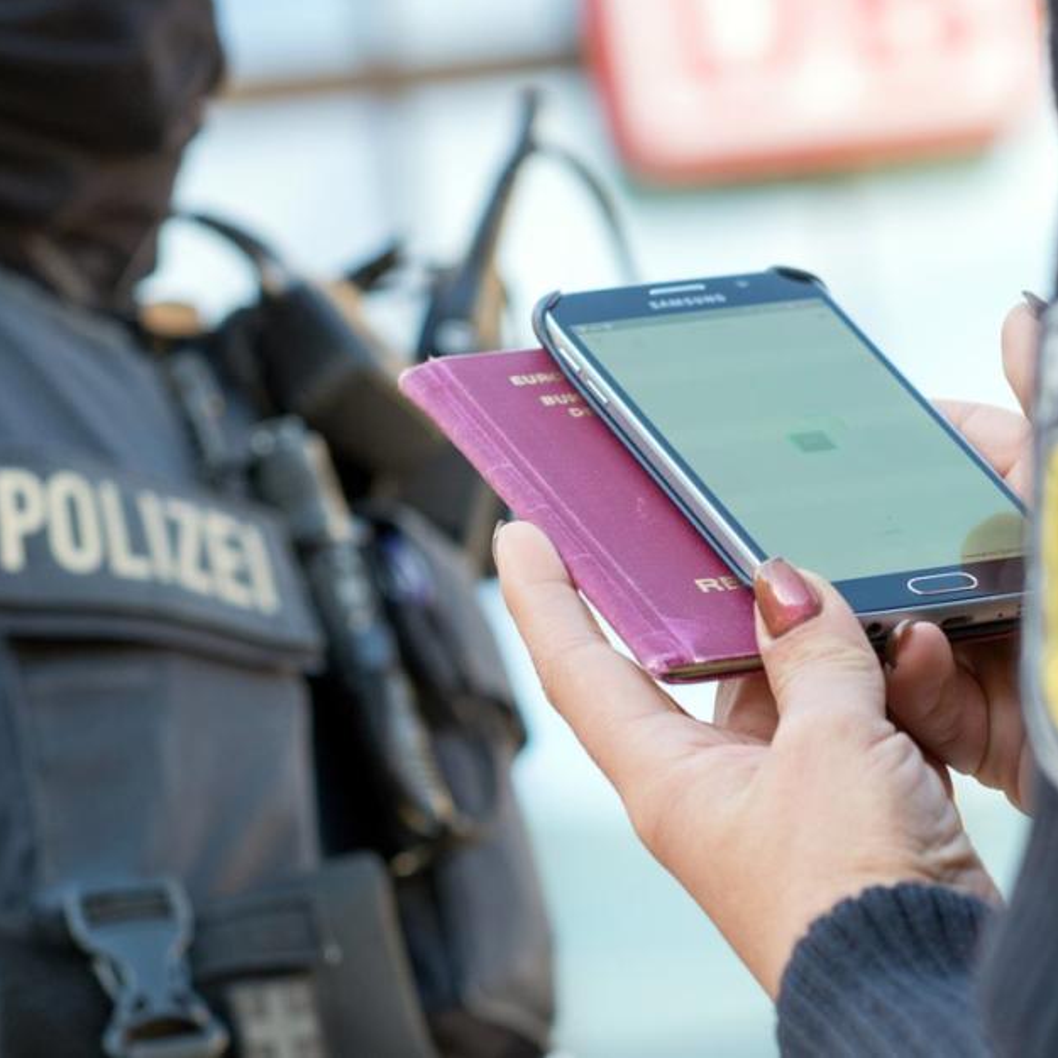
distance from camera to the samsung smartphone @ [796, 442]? 93.8 centimetres
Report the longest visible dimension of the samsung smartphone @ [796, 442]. 13.6 centimetres
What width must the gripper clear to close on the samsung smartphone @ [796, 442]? 6.4 centimetres
